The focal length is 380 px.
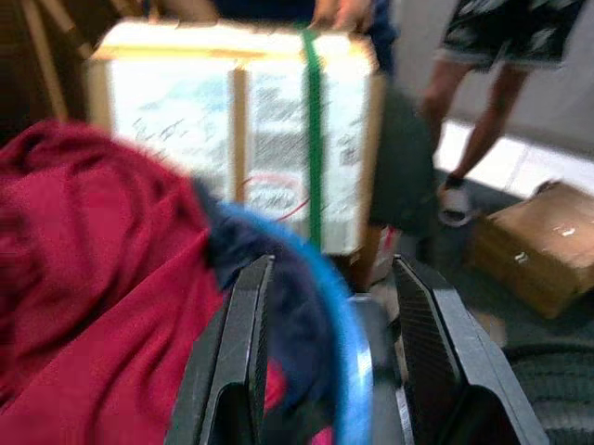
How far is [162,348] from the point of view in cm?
17.7

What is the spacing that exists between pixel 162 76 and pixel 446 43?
869mm

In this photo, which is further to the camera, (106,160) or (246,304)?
(106,160)

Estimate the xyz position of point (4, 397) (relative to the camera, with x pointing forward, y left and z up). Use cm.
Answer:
(16.7, 13.1, -8.0)

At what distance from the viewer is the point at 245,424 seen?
70 mm

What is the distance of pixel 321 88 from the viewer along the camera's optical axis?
29.0 cm

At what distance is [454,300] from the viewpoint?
0.271ft

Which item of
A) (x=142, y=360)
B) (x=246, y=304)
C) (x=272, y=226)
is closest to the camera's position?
(x=246, y=304)

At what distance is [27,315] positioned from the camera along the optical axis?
0.170 metres

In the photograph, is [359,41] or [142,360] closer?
[142,360]

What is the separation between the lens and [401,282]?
0.338 ft

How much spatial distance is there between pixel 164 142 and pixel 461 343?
0.283 metres

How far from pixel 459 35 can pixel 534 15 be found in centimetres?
16.2

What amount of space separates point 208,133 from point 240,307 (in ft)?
0.798

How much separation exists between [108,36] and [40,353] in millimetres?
248

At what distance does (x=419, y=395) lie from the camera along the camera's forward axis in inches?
3.29

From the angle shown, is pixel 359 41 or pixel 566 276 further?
pixel 566 276

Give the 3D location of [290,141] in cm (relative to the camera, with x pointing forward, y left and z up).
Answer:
(29.9, 0.5, 6.1)

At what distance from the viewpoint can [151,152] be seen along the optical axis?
0.305 meters

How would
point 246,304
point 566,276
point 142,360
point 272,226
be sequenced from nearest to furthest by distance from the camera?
point 246,304 < point 142,360 < point 272,226 < point 566,276

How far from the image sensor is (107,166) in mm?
212

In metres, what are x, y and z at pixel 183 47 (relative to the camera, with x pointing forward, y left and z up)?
(0.296, 0.091, 0.134)

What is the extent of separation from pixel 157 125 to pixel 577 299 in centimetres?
101.7
